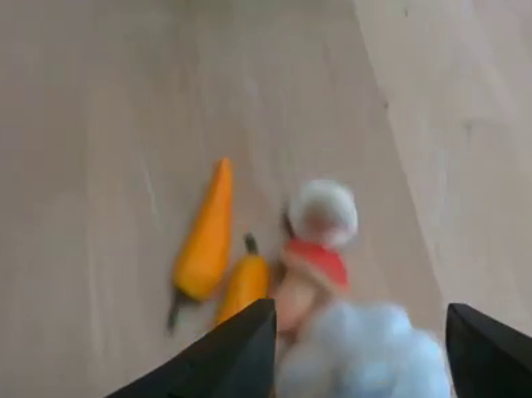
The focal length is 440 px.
Q: What planar move lines the claw up with the white garlic at 365,381, no forward motion?
A: Roughly 0.0 inches left and 0.7 inches down.
Q: Checking: how far is the white garlic at 365,381 from my camera right now?
A: I'd estimate 4.4 inches.
